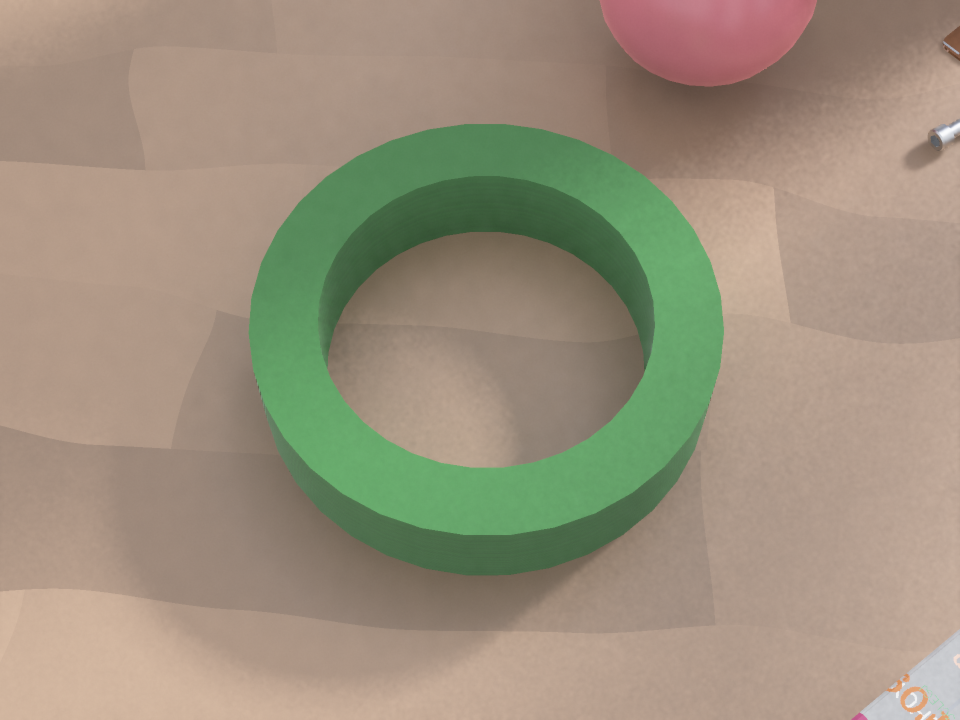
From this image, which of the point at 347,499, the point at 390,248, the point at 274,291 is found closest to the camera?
the point at 347,499

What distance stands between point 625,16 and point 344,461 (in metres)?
0.134

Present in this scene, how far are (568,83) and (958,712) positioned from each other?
195 millimetres

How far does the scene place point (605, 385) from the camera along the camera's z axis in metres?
0.357

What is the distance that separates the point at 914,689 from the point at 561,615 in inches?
3.13

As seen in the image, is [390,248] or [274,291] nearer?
[274,291]

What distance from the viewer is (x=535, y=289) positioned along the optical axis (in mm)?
370

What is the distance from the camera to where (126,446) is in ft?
1.147

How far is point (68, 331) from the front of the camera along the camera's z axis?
0.364 meters

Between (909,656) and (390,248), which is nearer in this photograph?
(909,656)

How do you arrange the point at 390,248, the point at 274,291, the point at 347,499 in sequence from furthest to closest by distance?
the point at 390,248, the point at 274,291, the point at 347,499

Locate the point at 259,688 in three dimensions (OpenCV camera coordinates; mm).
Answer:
(-47, 70, 322)

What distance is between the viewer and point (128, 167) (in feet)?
1.270

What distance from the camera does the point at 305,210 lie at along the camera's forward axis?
352mm

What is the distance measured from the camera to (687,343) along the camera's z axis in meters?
0.335

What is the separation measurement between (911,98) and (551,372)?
12.7 centimetres

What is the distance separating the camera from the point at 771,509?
34.2 cm

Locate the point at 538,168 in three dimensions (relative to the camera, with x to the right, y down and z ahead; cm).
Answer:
(1.4, -4.6, 35.8)

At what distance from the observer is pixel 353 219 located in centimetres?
35.1

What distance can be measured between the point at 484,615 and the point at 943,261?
0.481 feet

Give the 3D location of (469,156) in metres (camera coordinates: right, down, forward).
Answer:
(-0.003, -0.049, 0.359)

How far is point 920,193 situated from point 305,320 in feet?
0.531
